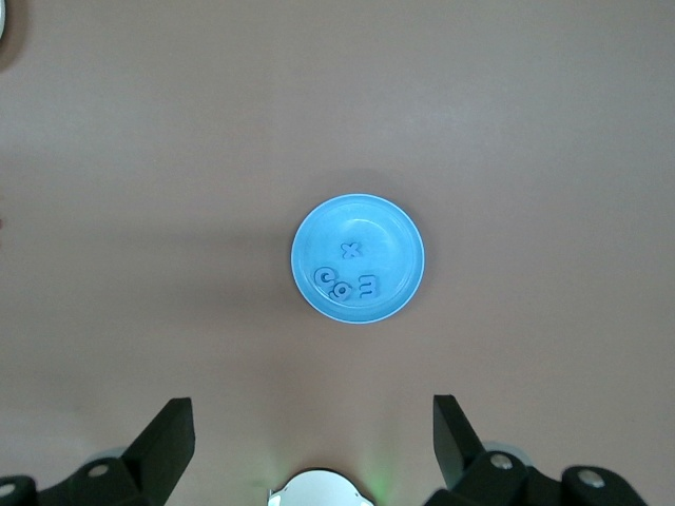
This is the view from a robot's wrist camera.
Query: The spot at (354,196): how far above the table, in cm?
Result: 1.9 cm.
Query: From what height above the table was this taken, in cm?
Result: 61.4 cm.
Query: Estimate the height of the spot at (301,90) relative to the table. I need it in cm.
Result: 0.0 cm.
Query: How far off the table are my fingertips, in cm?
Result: 46.8 cm.
